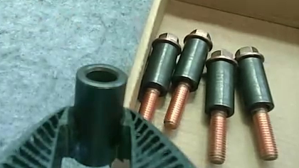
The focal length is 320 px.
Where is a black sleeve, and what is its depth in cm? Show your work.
Pixel: (100, 109)
Opposite edges: (92, 166), (102, 64)
Apparent size = sqrt((102 - 92)**2 + (166 - 64)**2) = 102 px
True size ~ 3.9 cm
Depth = focal length * true size / apparent size = 320 * 3.9 / 102 = 12.2 cm
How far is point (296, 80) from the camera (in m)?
0.229
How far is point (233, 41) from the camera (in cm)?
24.7
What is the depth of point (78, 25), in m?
0.251
